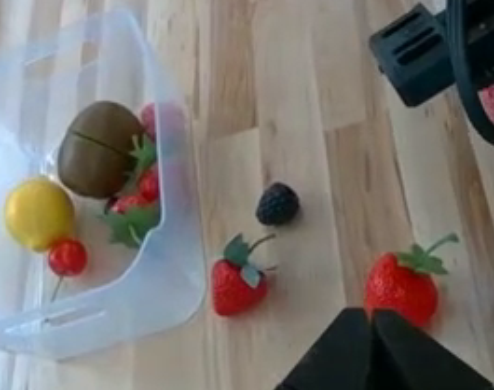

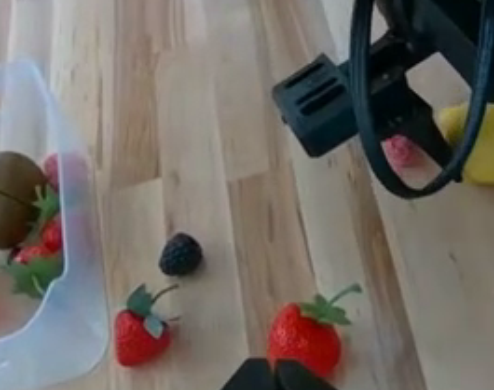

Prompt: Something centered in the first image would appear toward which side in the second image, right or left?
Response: left

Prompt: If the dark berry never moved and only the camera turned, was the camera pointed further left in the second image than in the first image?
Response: no

